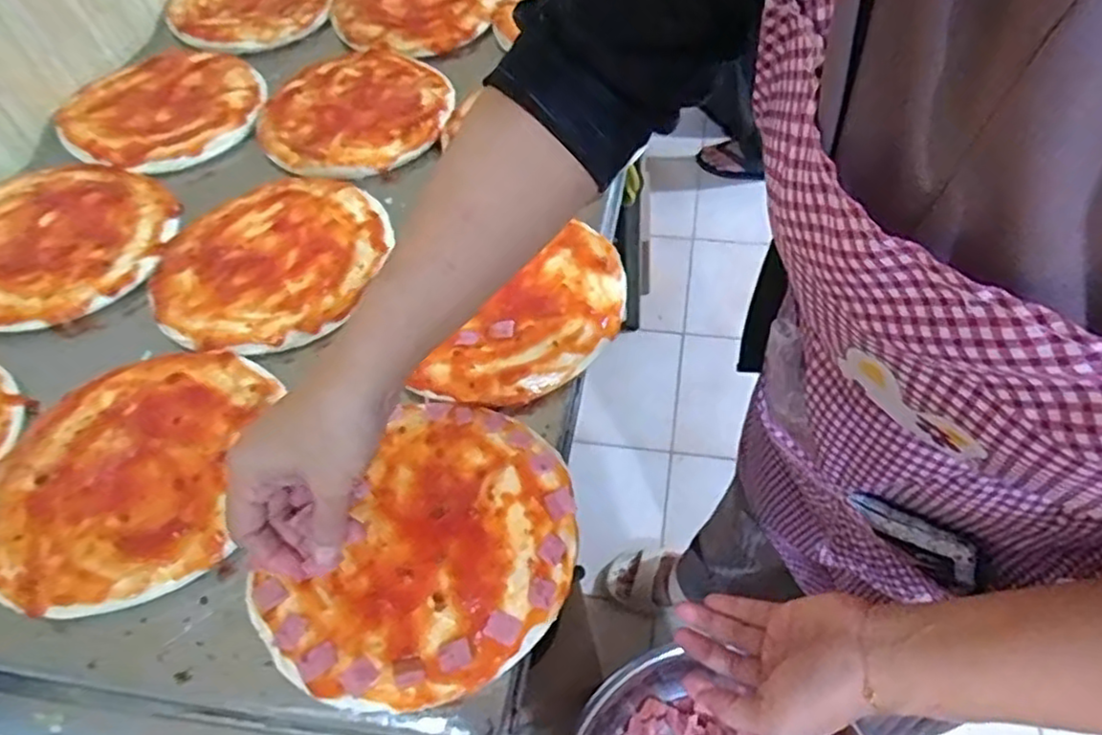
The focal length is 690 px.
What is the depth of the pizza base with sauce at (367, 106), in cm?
72.9
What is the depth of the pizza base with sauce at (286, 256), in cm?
60.4
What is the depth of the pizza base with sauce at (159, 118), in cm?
75.7
